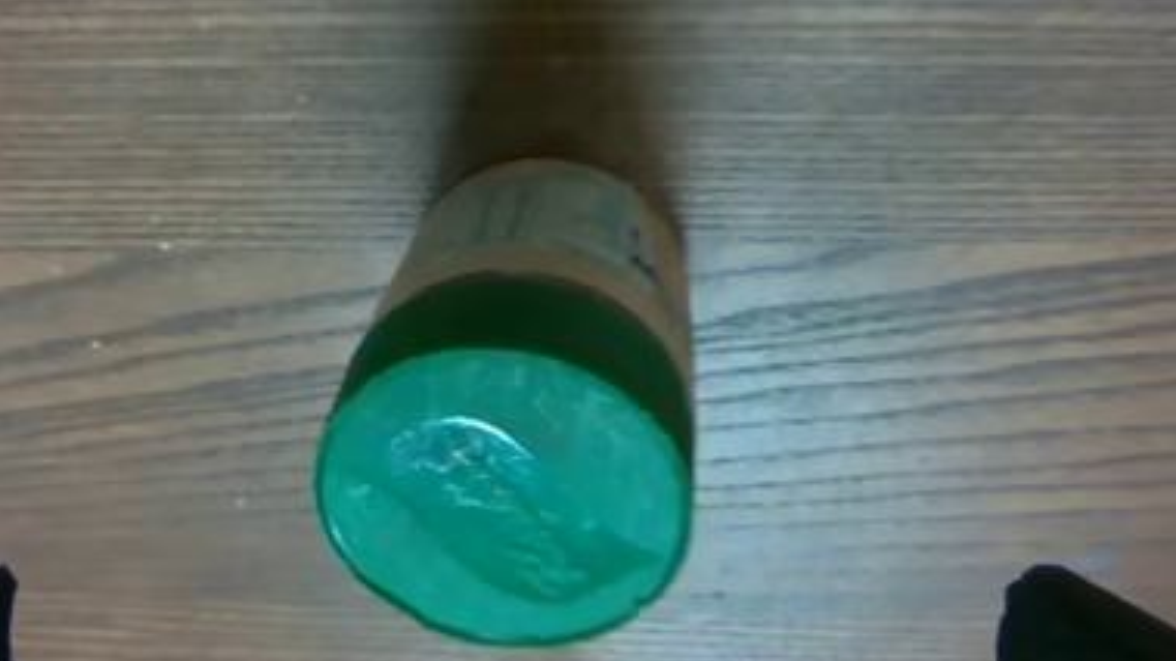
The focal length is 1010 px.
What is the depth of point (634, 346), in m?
0.17
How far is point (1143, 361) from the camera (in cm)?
23.5
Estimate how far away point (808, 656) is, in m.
0.29
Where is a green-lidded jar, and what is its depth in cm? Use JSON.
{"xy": [501, 479], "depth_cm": 16.6}
